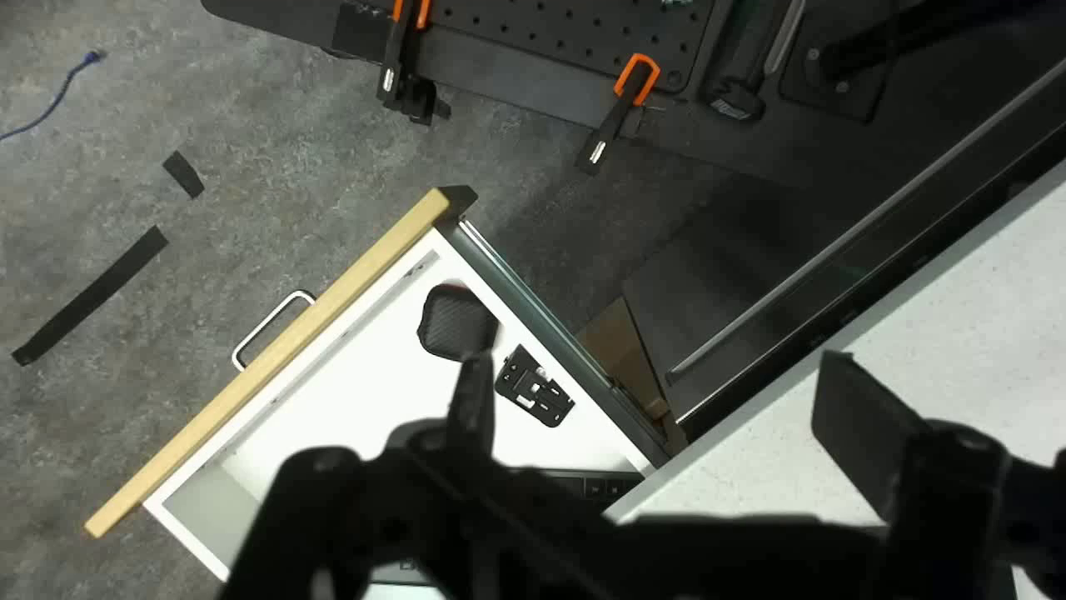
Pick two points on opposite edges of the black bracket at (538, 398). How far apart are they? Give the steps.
Physical size ≈ 7.8 cm
Endpoints: (503, 364), (561, 421)
Apparent size = √((561 − 503)² + (421 − 364)²) = 81 px
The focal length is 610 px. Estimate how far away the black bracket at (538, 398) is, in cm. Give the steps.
Depth = focal length × physical size ÷ apparent size = 610 × 7.8 ÷ 81 = 58.7 cm
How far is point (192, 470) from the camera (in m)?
0.55
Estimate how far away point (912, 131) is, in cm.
52.0
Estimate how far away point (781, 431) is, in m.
0.46
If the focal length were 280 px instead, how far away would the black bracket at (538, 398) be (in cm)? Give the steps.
Depth = focal length × physical size ÷ apparent size = 280 × 7.8 ÷ 81 = 27.0 cm
